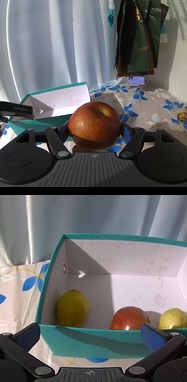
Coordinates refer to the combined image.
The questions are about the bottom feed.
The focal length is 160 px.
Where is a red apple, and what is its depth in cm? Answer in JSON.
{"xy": [129, 319], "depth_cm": 22.8}
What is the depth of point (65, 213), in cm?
33.8
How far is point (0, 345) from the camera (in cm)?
7.6
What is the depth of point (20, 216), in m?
0.309
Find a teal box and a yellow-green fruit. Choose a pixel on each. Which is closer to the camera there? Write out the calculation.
Teal box: pixel (89, 341), depth ≈ 18.4 cm
Yellow-green fruit: pixel (72, 308), depth ≈ 25.1 cm
Compare the depths: 18.4 < 25.1
Closer to the camera: teal box
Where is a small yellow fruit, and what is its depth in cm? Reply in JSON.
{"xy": [173, 319], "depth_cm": 23.6}
